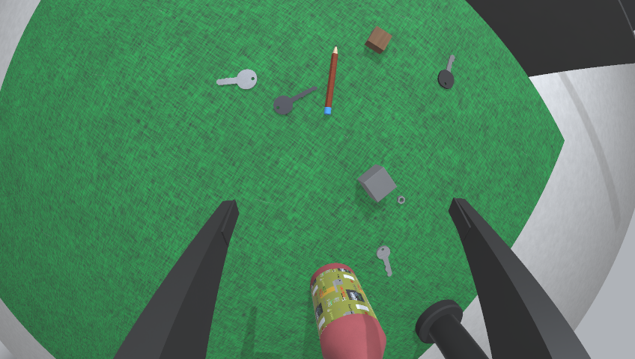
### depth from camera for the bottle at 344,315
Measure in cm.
about 22.4 centimetres

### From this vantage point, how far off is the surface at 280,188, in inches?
about 12.1 inches

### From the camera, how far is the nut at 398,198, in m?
about 0.322 metres

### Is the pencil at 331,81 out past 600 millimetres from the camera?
no

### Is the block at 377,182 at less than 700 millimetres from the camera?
yes

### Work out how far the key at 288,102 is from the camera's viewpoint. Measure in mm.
about 289 millimetres

